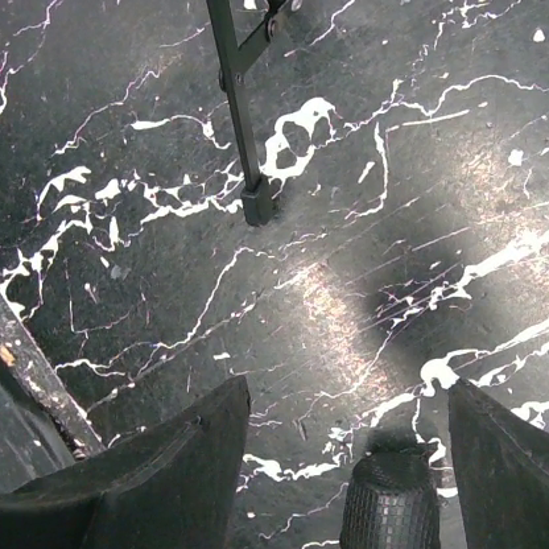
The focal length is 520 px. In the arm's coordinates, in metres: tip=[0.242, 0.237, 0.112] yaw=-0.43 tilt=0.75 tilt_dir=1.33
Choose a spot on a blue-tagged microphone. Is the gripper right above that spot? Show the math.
Blue-tagged microphone: at (391, 520)
Where the gripper would land: (384, 336)
Gap right in the image ≈ 0.008 m
Gap up in the image ≈ -0.070 m
Image right, in the arm's axes = (cos(yaw), sin(yaw)) = (cos(-0.43), sin(-0.43)) = (0.909, -0.417)
Image up, in the arm's axes = (-sin(yaw), cos(yaw)) = (0.417, 0.909)
Move = gap right × image right + gap up × image up = 0.008 × (0.909, -0.417) + (-0.070) × (0.417, 0.909) = (-0.022, -0.067) m
Goal = tip + move = (0.242, 0.237) + (-0.022, -0.067) = (0.220, 0.170) m
Length of the move = √((-0.022)² + (-0.067)²) = 0.071 m
Lined up (within 0.02 m)? 0.071 ≥ 0.02, so no
